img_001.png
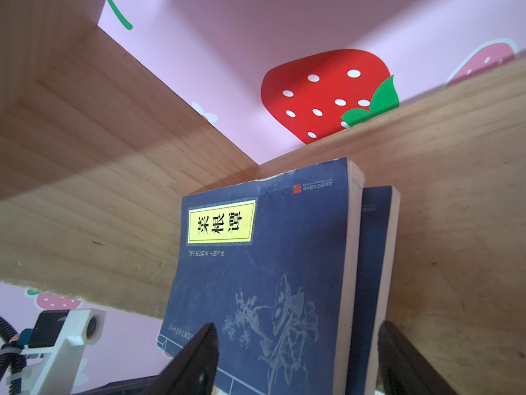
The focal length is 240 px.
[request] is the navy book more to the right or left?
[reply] Right.
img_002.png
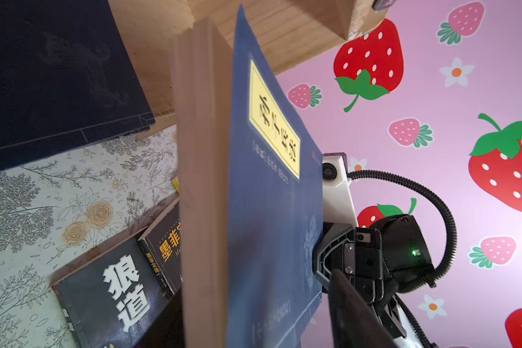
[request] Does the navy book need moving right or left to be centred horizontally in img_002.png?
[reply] Right.
